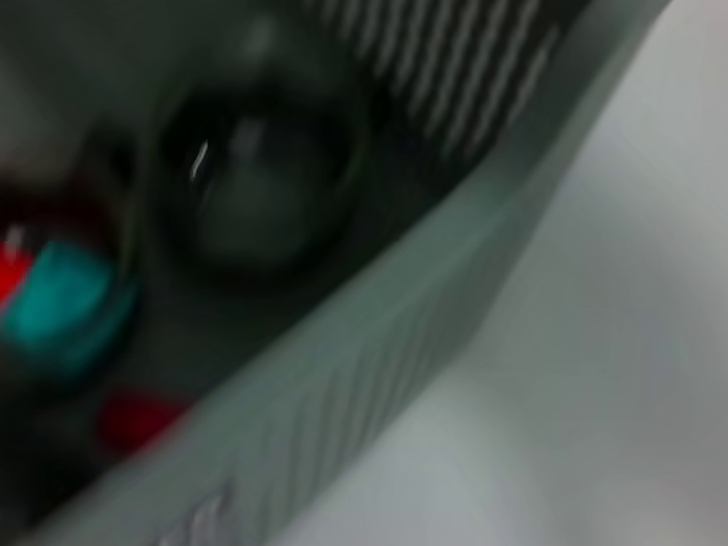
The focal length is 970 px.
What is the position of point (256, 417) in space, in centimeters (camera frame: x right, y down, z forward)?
(-2.1, 2.8, 18.8)

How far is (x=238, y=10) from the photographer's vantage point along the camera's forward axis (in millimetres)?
411

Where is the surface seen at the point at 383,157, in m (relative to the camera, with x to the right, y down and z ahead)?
(0.008, -0.047, 0.399)

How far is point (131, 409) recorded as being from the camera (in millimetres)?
351

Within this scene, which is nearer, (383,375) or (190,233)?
(383,375)

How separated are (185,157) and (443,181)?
0.332ft

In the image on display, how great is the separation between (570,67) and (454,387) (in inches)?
7.68

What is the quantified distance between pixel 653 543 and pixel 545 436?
0.172 ft

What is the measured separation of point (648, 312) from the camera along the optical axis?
1.277ft

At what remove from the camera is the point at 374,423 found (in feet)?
1.028

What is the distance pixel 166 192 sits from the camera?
14.42 inches

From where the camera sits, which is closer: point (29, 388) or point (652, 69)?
point (29, 388)

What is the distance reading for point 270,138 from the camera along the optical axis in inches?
15.49

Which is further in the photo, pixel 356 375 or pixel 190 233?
pixel 190 233

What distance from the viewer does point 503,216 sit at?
208mm

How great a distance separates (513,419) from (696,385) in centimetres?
7.4

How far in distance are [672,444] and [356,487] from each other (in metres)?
0.120

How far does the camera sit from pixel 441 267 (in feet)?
0.677

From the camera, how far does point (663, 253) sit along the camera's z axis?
0.403 m

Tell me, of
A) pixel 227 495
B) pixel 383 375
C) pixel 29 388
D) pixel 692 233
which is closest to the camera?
pixel 227 495

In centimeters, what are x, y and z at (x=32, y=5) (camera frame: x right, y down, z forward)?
(-13.9, -11.2, 41.3)

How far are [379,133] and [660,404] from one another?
0.150 metres

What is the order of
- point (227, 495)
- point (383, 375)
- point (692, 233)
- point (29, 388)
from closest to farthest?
point (227, 495) → point (383, 375) → point (29, 388) → point (692, 233)
